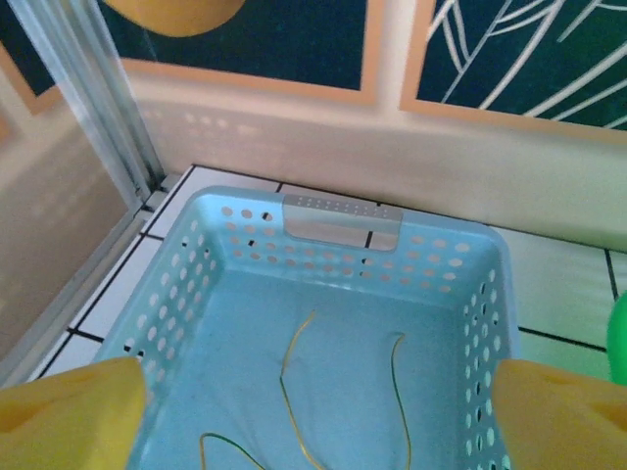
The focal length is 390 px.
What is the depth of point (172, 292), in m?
0.25
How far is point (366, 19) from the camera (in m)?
0.25
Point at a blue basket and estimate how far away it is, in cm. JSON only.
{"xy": [470, 255], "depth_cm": 24.7}
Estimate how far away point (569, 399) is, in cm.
7.0
